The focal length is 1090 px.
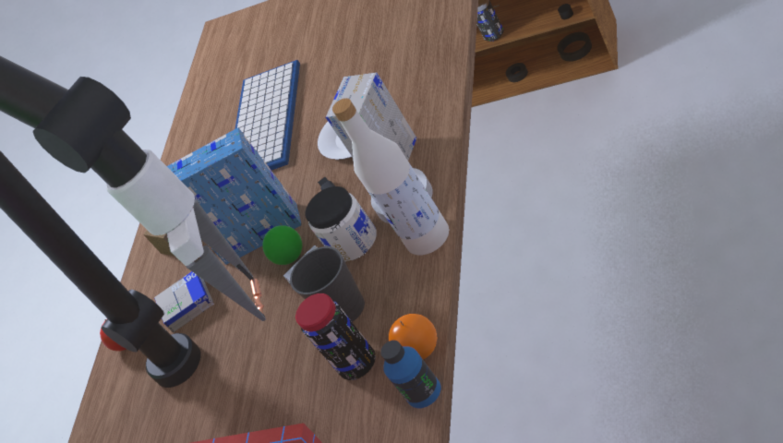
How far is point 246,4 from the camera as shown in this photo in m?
4.225

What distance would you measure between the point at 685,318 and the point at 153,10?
2.895 m

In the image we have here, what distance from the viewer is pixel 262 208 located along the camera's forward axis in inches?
73.22

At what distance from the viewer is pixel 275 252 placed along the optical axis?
5.930 feet

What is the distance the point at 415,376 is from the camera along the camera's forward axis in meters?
1.484

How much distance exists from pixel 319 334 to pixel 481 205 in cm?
145.7

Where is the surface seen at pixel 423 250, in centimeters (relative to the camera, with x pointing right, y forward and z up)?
(5.0, 171.6, -4.6)

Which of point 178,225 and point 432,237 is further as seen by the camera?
point 432,237

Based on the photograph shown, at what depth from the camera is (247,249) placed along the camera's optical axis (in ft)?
6.272

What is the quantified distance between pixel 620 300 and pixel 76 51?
9.631 feet

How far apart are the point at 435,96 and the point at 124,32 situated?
9.413 feet

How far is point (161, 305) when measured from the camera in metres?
1.882

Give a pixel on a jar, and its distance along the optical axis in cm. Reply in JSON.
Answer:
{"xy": [341, 222], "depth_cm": 172.8}

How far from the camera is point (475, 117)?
3.181 m

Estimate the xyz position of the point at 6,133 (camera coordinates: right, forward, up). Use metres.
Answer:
(-1.553, 4.404, 0.356)

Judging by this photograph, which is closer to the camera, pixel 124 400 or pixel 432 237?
pixel 432 237

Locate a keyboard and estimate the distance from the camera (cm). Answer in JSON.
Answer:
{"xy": [270, 112], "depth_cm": 214.5}

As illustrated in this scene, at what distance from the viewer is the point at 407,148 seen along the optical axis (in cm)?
188.9

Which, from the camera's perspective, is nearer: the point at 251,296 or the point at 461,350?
the point at 251,296
